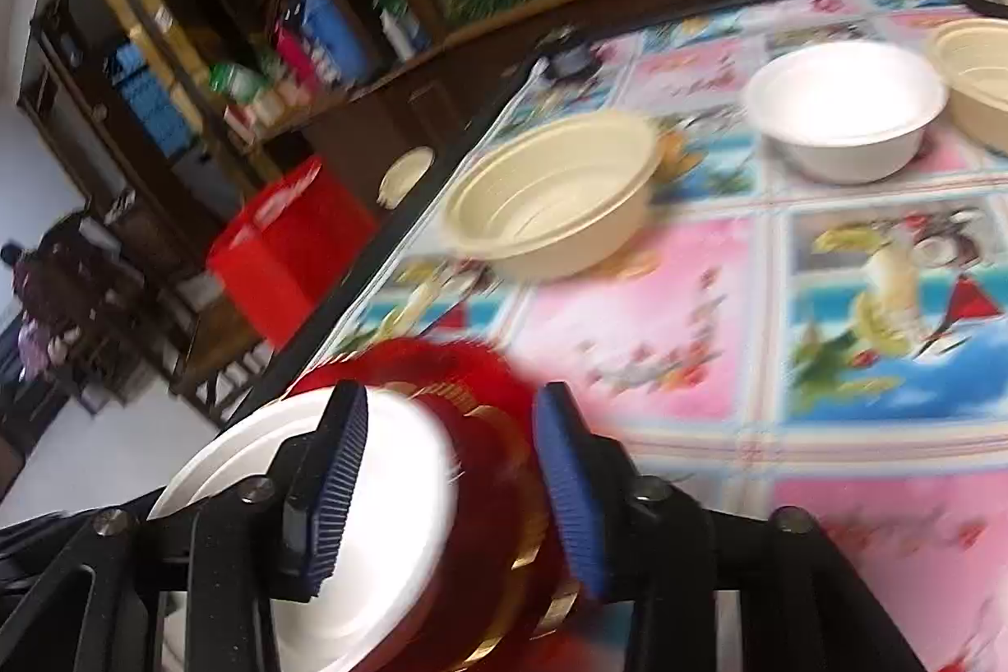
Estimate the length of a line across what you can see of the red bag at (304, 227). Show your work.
Real size ≈ 23.2 cm
Edges: (238, 307), (340, 184)
Size in pixels = sqrt((340 - 238)^2 + (307 - 184)^2) = 160 px
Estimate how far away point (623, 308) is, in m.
0.25
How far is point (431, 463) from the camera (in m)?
0.14
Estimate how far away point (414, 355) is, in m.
0.23
